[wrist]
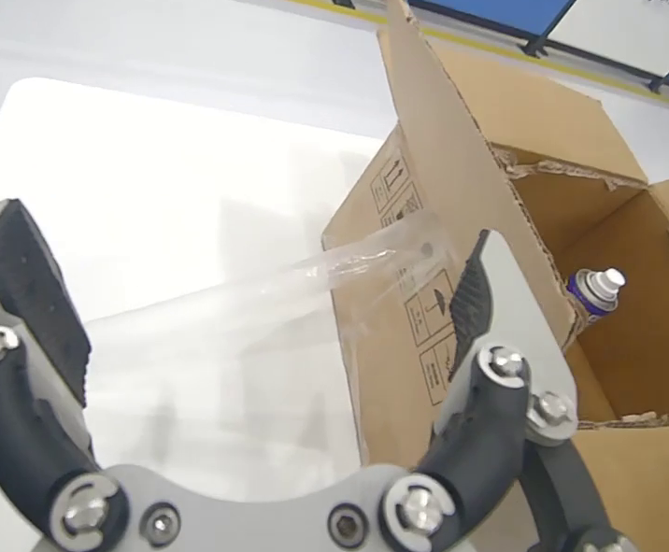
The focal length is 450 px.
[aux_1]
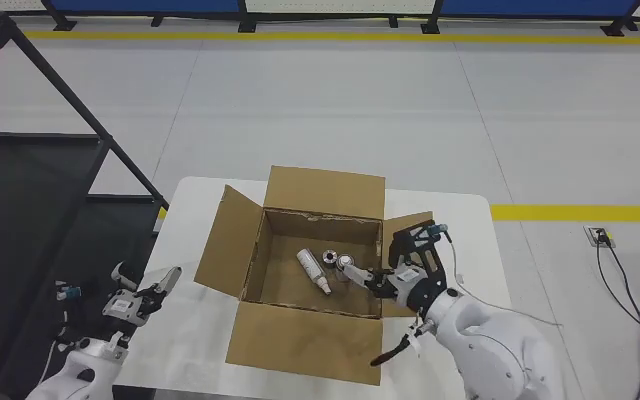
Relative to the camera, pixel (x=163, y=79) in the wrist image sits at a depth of 143 cm.
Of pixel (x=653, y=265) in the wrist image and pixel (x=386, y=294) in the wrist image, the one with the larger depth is pixel (x=653, y=265) in the wrist image.
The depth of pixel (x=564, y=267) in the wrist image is 57 cm.
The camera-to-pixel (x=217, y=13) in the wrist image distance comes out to 177 cm.
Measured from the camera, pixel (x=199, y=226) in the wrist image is 42 cm away.
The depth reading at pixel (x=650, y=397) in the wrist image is 49 cm.
